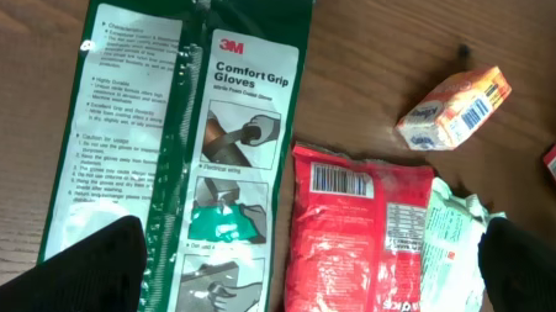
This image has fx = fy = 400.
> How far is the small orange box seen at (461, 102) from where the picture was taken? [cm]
It's about 28.1 cm away.
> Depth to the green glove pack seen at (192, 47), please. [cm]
About 25.3 cm.
